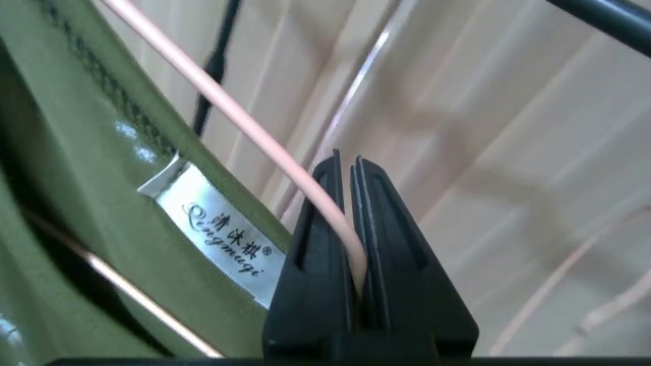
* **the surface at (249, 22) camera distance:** 63.0 cm
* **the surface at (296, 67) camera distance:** 62.3 cm
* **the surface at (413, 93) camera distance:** 53.5 cm
